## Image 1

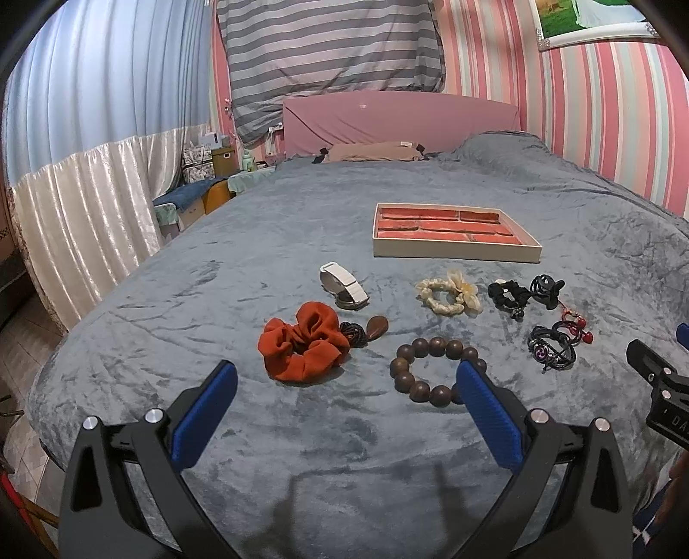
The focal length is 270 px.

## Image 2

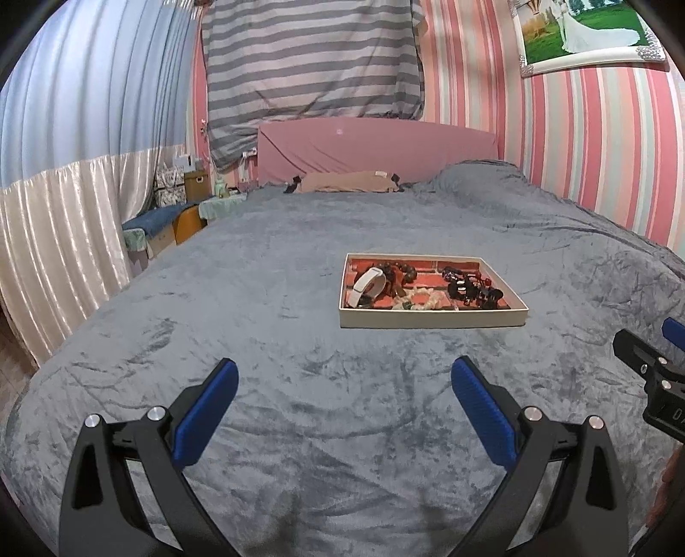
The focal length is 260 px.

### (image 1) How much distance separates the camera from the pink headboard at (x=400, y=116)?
By my estimate, the pink headboard at (x=400, y=116) is 1745mm from the camera.

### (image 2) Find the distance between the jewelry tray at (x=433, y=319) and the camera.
From the lens, the jewelry tray at (x=433, y=319) is about 392mm away.

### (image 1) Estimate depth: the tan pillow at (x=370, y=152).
By my estimate, the tan pillow at (x=370, y=152) is 1737mm from the camera.

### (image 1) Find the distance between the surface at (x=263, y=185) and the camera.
The camera depth at the surface at (x=263, y=185) is 1194mm.

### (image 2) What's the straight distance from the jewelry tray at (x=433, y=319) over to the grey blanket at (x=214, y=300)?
A straight line from the jewelry tray at (x=433, y=319) to the grey blanket at (x=214, y=300) would be 406mm long.

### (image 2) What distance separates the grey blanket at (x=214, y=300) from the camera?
The grey blanket at (x=214, y=300) is at a depth of 481mm.

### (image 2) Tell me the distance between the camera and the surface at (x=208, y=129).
The distance between the lens and the surface at (x=208, y=129) is 1767mm.

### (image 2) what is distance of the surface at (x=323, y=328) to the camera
From where the picture was taken, the surface at (x=323, y=328) is about 409mm away.

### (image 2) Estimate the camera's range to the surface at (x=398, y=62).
From where the picture was taken, the surface at (x=398, y=62) is about 1501mm away.

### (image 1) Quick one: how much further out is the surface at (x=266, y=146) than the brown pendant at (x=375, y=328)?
Along the optical axis, the surface at (x=266, y=146) lies beyond the brown pendant at (x=375, y=328) by 1741mm.

